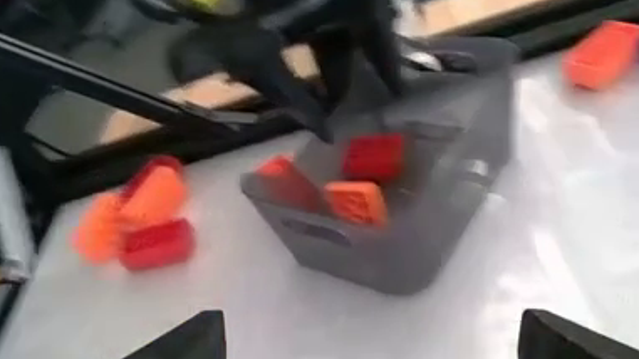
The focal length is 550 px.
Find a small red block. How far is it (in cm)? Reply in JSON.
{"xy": [158, 245], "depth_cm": 47.2}
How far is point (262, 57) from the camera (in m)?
0.310
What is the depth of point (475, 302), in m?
0.354
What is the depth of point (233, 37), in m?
0.306
